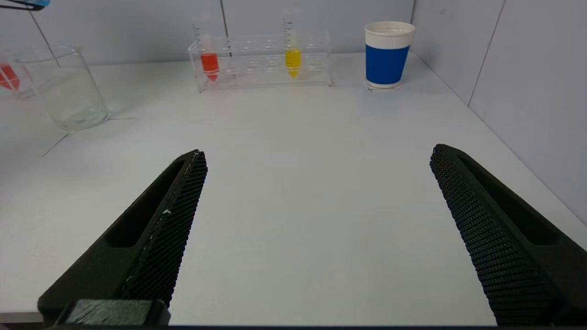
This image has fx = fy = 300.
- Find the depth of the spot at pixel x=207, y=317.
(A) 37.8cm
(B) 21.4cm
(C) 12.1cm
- (B) 21.4cm
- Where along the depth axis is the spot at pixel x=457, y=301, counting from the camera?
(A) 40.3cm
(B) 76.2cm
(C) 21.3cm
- (C) 21.3cm
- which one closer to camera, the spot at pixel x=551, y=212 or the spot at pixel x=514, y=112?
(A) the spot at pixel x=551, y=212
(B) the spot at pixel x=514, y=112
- (A) the spot at pixel x=551, y=212
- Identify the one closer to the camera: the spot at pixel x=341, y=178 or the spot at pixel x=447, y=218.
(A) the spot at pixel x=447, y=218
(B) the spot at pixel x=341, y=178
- (A) the spot at pixel x=447, y=218
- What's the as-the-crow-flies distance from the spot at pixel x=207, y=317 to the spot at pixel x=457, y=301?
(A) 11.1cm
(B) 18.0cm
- (B) 18.0cm
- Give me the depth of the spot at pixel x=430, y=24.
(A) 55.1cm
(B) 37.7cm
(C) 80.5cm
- (A) 55.1cm
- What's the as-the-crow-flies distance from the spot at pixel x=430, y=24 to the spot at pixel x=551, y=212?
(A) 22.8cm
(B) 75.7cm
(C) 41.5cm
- (C) 41.5cm
